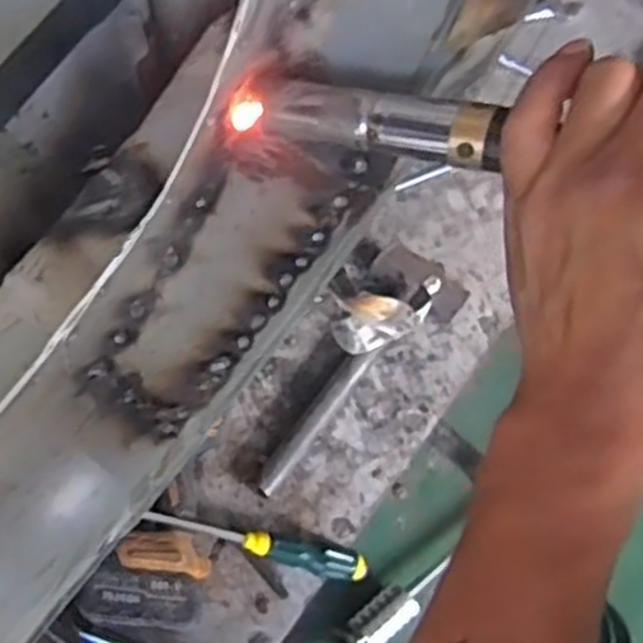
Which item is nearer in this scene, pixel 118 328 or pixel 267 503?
pixel 118 328

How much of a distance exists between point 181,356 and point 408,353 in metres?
0.577

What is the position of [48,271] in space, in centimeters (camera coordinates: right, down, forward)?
(-14.0, -2.6, 42.5)

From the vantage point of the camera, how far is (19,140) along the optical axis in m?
0.564

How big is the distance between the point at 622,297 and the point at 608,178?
3.9cm

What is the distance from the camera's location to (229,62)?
1.153 ft

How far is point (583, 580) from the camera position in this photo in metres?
0.305

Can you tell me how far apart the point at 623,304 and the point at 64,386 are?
247mm

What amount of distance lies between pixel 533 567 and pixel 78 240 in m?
0.272

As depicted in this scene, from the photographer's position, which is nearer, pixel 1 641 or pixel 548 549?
pixel 548 549

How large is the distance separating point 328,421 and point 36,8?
49.7 cm

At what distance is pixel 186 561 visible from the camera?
758mm

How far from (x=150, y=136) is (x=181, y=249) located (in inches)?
3.74

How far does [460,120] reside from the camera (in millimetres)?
353

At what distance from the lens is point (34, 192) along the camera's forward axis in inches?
21.63

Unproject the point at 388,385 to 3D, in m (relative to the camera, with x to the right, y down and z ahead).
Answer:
(0.068, 0.074, 0.953)

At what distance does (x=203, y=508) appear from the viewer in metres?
0.843

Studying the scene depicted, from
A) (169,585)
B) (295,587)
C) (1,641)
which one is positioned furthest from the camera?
(295,587)

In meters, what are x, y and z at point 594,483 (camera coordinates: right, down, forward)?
(0.093, 0.058, 0.310)

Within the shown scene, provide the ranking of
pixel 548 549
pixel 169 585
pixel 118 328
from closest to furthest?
pixel 548 549
pixel 118 328
pixel 169 585

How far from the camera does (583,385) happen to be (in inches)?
12.58

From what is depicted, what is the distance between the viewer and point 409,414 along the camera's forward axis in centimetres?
95.4
